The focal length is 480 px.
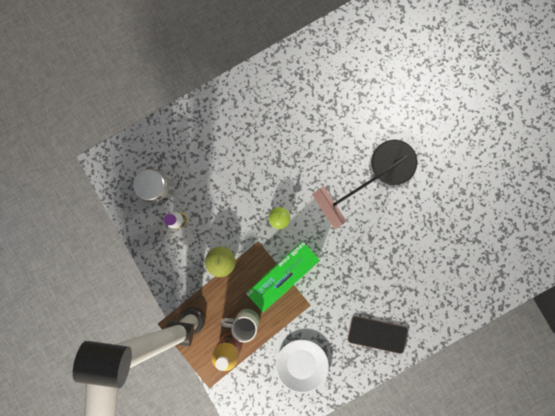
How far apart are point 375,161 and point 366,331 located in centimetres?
47.2

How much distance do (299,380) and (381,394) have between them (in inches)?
43.41

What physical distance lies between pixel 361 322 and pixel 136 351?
74.6 centimetres

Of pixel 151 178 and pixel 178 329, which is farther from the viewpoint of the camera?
pixel 151 178

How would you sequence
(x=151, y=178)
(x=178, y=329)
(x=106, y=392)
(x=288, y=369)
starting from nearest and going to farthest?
1. (x=106, y=392)
2. (x=178, y=329)
3. (x=151, y=178)
4. (x=288, y=369)

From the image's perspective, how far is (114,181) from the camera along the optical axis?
1.363 m

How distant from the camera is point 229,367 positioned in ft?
3.931

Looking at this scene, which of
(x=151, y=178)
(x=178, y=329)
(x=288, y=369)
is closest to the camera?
(x=178, y=329)

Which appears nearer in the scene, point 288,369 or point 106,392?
point 106,392

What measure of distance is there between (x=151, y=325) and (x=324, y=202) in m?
1.570

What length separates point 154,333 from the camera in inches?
36.36

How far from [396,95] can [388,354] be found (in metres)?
0.730

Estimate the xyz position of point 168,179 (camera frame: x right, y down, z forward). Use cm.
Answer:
(-29.5, -7.6, 130.1)

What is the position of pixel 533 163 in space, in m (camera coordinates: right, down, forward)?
(0.720, -0.124, 1.344)

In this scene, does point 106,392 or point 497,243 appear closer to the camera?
point 106,392

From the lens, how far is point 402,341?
1328mm

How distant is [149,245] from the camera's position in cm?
135.6

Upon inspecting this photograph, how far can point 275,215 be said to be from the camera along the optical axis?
1.298 m

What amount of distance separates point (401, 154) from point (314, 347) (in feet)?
1.919

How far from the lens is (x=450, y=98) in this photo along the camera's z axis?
1.353 metres

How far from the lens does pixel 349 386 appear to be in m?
1.335

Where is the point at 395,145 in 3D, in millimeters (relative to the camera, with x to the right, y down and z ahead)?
(330, -175, 1334)

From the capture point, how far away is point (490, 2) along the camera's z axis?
135.9 cm
